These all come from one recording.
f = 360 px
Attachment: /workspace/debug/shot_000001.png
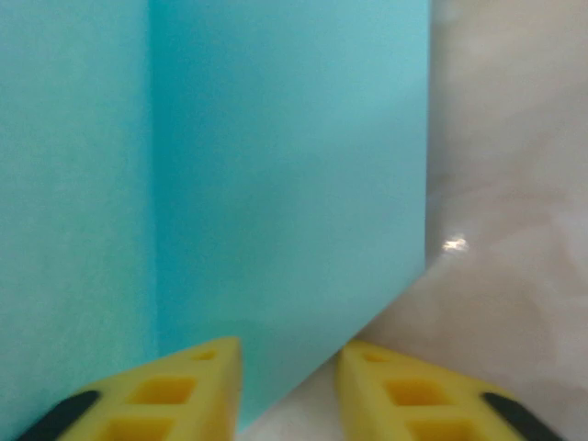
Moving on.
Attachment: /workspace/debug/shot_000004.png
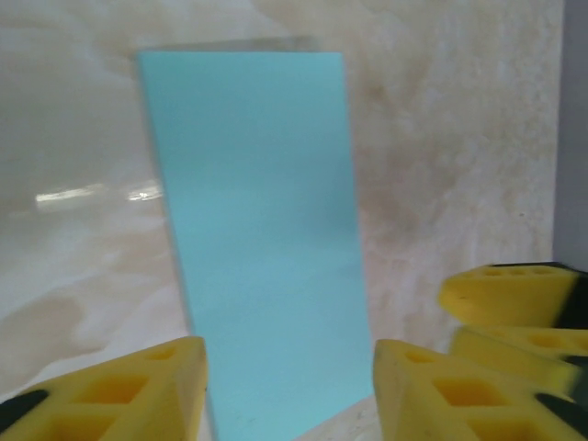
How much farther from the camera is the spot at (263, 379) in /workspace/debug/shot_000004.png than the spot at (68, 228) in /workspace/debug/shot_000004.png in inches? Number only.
2.5

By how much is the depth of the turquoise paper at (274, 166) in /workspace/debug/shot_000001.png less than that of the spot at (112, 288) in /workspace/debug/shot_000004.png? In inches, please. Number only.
1.7

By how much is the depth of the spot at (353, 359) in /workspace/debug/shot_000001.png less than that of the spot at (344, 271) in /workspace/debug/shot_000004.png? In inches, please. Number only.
5.8

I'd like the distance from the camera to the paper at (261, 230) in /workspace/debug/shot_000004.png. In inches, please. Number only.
7.1

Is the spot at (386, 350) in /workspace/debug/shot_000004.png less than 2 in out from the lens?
no

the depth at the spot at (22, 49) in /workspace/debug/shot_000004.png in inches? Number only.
4.5

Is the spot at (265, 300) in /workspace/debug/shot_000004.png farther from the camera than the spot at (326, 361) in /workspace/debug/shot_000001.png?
yes

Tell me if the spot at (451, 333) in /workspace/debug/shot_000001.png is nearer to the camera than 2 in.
no

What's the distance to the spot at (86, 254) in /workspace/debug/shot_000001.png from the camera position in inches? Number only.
3.1

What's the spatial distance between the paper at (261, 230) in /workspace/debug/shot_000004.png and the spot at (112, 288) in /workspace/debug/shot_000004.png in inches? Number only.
2.9

